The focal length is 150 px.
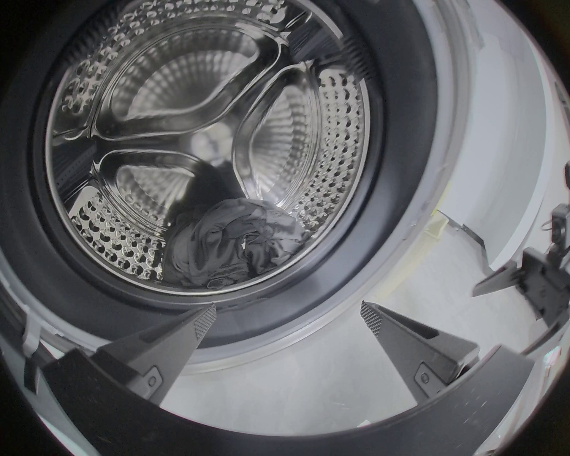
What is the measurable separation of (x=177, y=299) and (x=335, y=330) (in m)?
0.49

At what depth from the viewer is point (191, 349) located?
0.213 ft

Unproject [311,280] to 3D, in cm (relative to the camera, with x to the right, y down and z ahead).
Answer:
(3.5, 6.8, 19.3)

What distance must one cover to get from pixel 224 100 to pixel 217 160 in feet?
0.37

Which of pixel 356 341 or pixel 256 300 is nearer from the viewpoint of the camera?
pixel 256 300

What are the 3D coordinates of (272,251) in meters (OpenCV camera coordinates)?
(-0.018, 0.035, 0.230)

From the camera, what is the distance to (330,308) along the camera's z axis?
0.17 m

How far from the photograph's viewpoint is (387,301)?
53.4 cm

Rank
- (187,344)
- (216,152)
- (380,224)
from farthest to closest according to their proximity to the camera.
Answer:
(216,152) → (380,224) → (187,344)

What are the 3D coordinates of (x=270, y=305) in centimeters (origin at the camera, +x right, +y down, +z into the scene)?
(-1.7, 9.8, 18.1)

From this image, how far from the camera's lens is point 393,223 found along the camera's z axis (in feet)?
0.43

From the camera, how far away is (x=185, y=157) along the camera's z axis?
9.74 inches

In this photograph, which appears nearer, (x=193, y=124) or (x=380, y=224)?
(x=380, y=224)

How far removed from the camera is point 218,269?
197 millimetres

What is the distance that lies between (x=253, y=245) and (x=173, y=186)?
22.4 centimetres

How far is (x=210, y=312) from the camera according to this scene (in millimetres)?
90

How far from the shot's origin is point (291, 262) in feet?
0.71

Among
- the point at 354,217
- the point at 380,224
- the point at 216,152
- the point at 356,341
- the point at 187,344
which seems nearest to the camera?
the point at 187,344

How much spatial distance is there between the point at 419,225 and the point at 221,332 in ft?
0.90

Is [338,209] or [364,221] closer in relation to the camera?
[364,221]

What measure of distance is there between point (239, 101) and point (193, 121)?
8.9 centimetres

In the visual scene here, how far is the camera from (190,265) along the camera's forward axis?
0.609 ft

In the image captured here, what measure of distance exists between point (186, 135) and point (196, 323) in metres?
0.29
